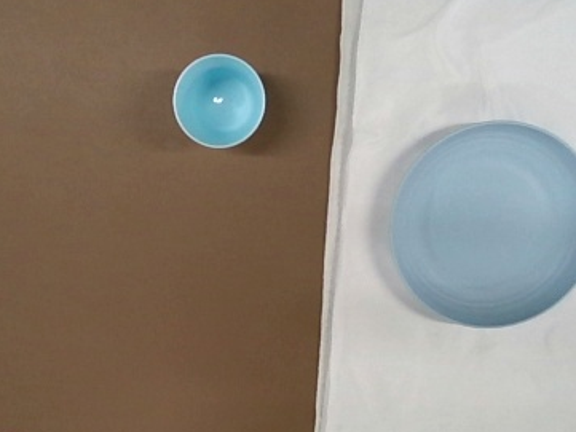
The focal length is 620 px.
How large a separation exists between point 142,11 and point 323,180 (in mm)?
234

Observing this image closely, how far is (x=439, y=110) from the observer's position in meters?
0.600

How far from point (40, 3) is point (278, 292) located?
0.359 m

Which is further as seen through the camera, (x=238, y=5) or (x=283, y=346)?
(x=283, y=346)

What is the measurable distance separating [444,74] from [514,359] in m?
0.295

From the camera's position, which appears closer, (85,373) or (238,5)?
(238,5)

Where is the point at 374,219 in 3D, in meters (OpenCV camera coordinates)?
(0.083, 0.004, 0.612)

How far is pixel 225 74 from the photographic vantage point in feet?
1.846

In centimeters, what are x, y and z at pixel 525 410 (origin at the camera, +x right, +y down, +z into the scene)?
(24.5, 20.2, 64.4)

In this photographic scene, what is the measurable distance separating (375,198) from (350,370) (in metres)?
0.178

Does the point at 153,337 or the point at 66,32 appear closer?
the point at 66,32

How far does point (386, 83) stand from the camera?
0.596 meters

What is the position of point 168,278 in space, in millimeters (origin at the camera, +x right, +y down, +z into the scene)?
(-121, 63, 615)

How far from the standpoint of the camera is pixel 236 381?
2.069ft

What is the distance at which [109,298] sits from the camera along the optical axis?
615 millimetres

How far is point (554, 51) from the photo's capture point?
23.54 inches

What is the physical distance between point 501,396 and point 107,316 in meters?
0.413

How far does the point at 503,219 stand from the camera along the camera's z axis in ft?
2.006

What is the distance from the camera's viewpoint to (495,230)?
2.009 feet

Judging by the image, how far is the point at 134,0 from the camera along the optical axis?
581mm

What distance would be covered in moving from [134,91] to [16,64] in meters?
0.116
